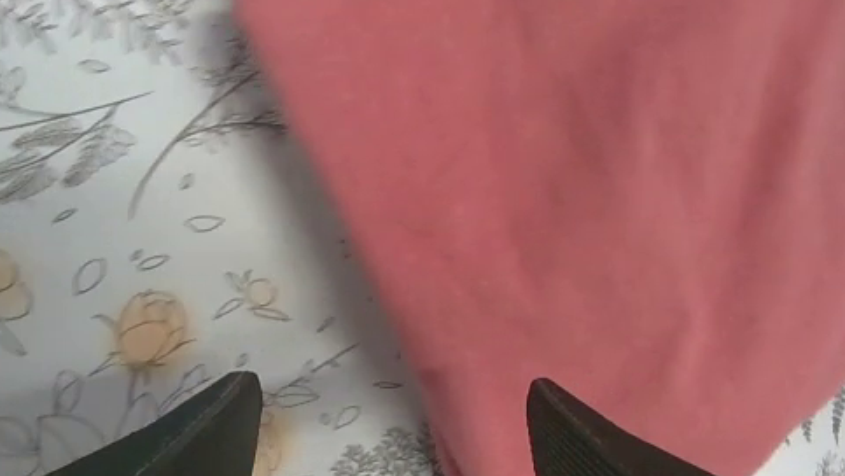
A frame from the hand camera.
Give me the fingertip distance to the cloth seen at (635, 135). Report lengths in m. Return JSON.
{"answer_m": 0.103}
